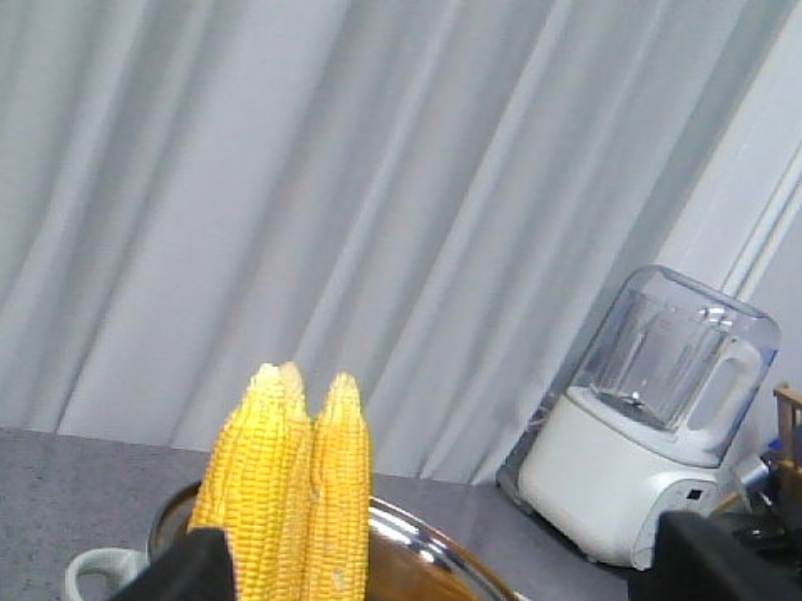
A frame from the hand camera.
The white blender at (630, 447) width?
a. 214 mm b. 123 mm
a

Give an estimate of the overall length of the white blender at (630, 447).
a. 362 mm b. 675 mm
a

